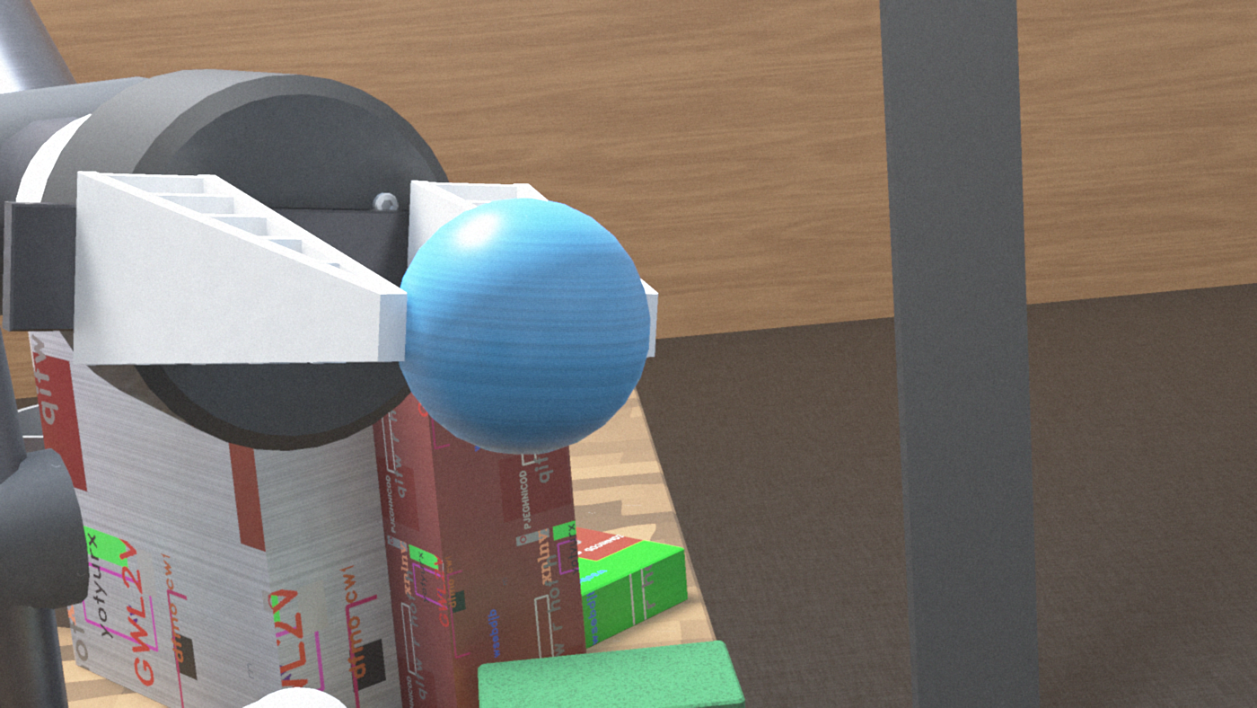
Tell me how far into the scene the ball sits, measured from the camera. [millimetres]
317 millimetres.
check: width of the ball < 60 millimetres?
Yes.
